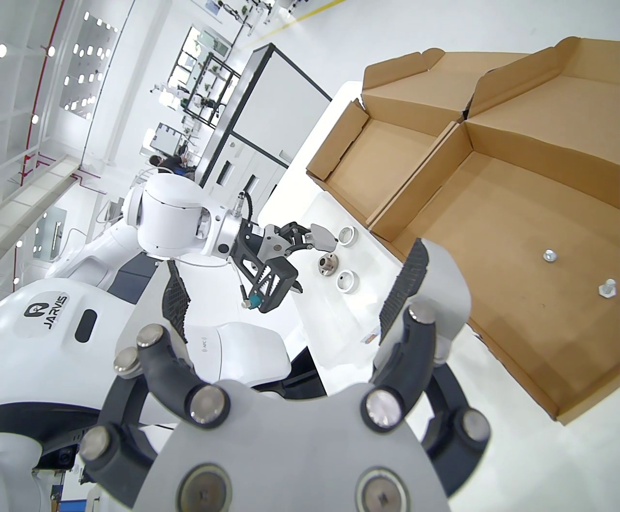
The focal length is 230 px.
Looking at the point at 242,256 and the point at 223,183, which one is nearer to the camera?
the point at 242,256

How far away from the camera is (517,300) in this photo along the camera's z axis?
265mm

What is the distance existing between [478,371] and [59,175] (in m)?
7.20

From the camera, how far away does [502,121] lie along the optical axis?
0.29 metres

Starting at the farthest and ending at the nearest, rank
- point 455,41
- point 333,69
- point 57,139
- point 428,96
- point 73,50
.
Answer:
point 57,139
point 73,50
point 333,69
point 455,41
point 428,96

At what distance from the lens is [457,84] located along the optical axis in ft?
1.32

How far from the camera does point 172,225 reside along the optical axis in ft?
0.99

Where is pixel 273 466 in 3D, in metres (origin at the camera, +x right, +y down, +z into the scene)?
(-0.005, 0.047, 0.048)

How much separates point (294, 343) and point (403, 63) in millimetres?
1068

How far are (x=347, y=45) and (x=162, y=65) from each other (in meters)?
4.46

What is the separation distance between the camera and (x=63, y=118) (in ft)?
15.03

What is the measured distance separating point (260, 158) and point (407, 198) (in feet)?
2.75

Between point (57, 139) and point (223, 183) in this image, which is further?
point (57, 139)

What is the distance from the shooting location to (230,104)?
105.2cm

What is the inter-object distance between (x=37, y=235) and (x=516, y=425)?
24.053 feet

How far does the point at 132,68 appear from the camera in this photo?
4500mm

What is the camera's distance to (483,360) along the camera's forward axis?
27.6cm

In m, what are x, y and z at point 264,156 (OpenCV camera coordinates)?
(-0.152, -0.428, 1.071)

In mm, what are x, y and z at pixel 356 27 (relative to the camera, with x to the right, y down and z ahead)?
(610, -2217, 2175)

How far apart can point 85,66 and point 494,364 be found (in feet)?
23.07

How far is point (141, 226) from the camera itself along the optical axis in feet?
1.00

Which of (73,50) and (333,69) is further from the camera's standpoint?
(73,50)

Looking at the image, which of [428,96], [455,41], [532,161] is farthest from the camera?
[455,41]
